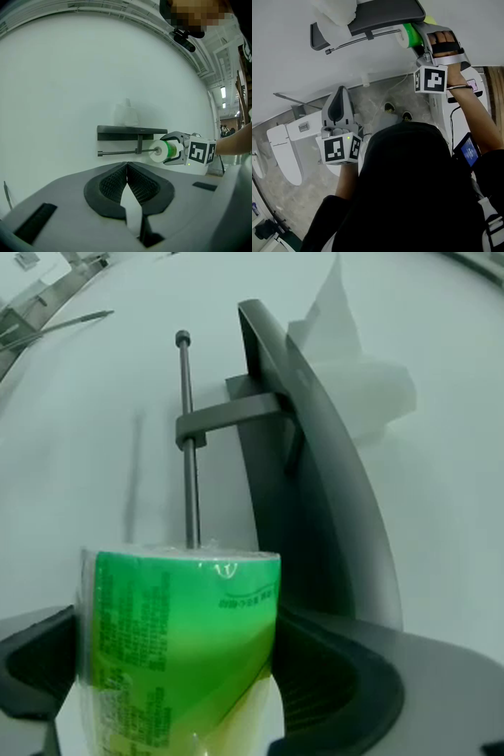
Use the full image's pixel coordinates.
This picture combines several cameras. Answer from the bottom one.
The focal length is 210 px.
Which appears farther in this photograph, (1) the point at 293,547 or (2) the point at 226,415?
(1) the point at 293,547

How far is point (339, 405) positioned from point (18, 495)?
0.481 metres

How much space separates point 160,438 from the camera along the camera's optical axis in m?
0.233

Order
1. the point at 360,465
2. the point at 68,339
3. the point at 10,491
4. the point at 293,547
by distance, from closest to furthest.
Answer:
the point at 360,465
the point at 293,547
the point at 10,491
the point at 68,339

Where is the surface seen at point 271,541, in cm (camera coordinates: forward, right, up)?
(18.3, 1.7, -3.0)

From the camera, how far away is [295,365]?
12.4 cm

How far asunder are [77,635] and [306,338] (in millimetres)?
196

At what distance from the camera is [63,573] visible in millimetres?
173

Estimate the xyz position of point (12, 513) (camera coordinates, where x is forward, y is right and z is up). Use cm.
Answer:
(20.5, -37.7, -1.8)

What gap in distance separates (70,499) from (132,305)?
0.709 meters

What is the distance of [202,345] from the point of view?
11.85 inches

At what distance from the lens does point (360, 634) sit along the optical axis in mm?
55

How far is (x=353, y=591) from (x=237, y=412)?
112 millimetres

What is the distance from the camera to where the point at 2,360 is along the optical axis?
0.491 meters

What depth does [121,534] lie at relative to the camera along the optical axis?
19.0cm

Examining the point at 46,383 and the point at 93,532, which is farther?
the point at 46,383

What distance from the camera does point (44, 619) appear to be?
0.042 metres
